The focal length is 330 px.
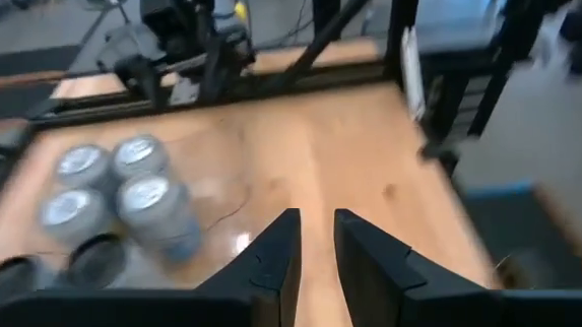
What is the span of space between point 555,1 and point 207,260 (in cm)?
74.2

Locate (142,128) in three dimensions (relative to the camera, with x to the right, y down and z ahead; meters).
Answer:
(-0.297, -0.070, 0.658)

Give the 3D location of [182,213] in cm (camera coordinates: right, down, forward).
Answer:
(-12.6, 5.8, 37.9)

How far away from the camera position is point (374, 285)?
7.0cm

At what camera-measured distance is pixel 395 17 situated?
0.56 m

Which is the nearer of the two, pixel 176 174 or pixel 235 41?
pixel 235 41

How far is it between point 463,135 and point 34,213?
87.2 cm

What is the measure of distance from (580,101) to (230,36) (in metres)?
2.15

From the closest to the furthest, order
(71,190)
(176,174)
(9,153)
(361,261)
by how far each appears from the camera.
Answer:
(361,261) → (71,190) → (176,174) → (9,153)

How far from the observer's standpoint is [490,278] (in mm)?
385

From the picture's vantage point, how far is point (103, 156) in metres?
0.42

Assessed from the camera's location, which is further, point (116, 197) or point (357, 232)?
point (116, 197)

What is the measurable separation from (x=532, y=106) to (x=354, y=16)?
67.46 inches

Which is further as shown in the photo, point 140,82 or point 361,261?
point 140,82

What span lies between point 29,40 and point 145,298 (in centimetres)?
433.6

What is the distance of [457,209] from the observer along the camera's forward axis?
0.45m

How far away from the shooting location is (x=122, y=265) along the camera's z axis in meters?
0.27

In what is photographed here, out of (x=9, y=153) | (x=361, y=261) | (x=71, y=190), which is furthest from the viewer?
(x=9, y=153)

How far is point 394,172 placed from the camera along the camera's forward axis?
0.51m

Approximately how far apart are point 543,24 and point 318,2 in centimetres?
61.8

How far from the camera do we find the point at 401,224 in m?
0.45

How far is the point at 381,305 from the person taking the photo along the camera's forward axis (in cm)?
6.6

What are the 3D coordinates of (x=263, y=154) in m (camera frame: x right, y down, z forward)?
(-0.047, -0.015, 0.569)
